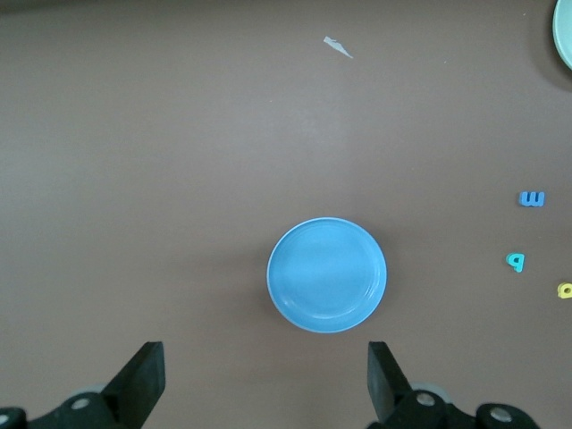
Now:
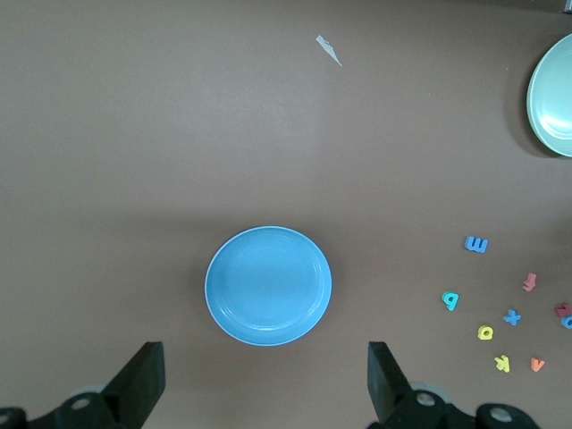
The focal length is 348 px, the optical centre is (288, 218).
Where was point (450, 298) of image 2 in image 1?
[516, 260]
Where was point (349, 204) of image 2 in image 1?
[388, 184]
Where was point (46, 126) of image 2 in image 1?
[115, 172]
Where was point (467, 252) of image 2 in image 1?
[524, 208]
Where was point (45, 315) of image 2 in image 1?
[141, 330]
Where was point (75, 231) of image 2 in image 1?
[152, 254]
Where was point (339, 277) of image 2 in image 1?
[392, 256]
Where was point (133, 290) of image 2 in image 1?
[207, 298]
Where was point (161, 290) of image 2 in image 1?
[231, 294]
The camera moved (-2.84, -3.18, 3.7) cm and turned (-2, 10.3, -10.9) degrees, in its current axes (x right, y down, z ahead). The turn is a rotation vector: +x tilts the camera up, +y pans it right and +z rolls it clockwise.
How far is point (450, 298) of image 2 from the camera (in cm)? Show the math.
In image 1: (516, 260)
Lens distortion: small
Without the rotation = (516, 260) rotated by (2, -10.3, 10.9) degrees = (425, 277)
Parallax in x = 425 − 450 = -25 px
Pixels from centre = 425 − 288 = 137 px
Depth = (focal length × move right − pixels from centre × move ahead) ÷ parallax = (348 × (-2.84) − 137 × 3.7) ÷ (-25) = (-988.32 − 506.9) ÷ (-25) = -1495.22 ÷ (-25) = 59.8 cm
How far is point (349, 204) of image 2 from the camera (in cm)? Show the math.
In image 1: (388, 184)
Lens distortion: small
Without the rotation = (388, 184) rotated by (2, -10.3, 10.9) degrees = (329, 186)
Parallax in x = 329 − 349 = -20 px
Pixels from centre = 329 − 288 = 41 px
Depth = (focal length × move right − pixels from centre × move ahead) ÷ parallax = (348 × (-2.84) − 41 × 3.7) ÷ (-20) = (-988.32 − 151.7) ÷ (-20) = -1140.02 ÷ (-20) = 57.0 cm
